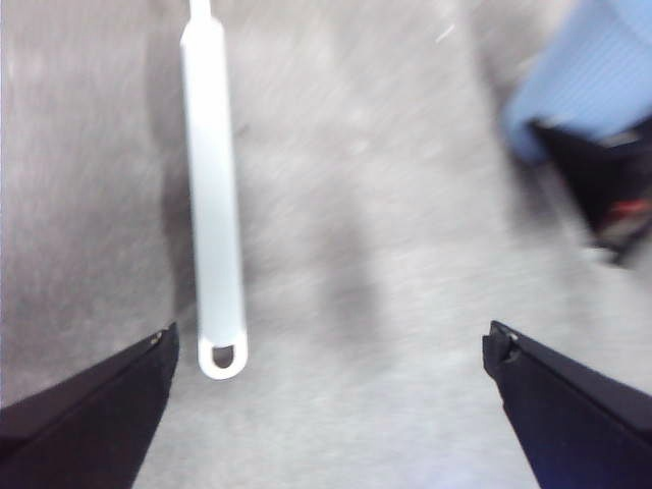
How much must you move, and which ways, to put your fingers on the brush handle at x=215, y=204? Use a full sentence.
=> Measured from the fingertips in the gripper frame, the brush handle at x=215, y=204 lies 2 inches to the left, 1 inch up and 4 inches forward.
